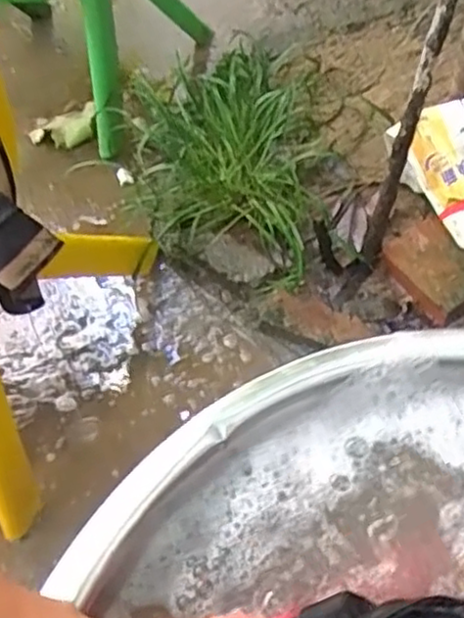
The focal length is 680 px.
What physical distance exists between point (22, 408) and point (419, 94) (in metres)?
0.523

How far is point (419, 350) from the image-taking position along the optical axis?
54.2 centimetres

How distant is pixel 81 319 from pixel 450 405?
0.431 metres

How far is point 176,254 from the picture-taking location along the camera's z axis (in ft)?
2.682

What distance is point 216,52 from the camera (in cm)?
105.8

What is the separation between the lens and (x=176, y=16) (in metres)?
0.998

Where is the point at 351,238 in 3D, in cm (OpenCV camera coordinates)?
(13.5, -7.9, 75.3)

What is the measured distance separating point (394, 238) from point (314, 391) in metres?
0.281

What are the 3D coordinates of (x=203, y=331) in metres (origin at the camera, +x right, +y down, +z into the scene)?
(-0.032, 0.025, 0.771)

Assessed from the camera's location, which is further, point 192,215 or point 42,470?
point 192,215

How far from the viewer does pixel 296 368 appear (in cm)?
54.0

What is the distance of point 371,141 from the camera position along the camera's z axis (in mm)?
843

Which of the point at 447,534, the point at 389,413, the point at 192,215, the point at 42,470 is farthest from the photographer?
the point at 192,215

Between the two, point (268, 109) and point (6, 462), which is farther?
point (268, 109)

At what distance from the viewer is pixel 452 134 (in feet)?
2.429

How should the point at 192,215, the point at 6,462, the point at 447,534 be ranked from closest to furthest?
the point at 447,534 < the point at 6,462 < the point at 192,215

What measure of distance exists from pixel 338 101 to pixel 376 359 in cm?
49.3

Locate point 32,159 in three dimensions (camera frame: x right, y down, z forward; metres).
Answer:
(-0.284, -0.214, 0.958)

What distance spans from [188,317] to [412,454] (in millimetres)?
335

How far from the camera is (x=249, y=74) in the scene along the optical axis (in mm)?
854

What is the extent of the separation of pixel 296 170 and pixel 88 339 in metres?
0.311

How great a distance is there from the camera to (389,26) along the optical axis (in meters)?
1.019

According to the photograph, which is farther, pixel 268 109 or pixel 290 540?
pixel 268 109
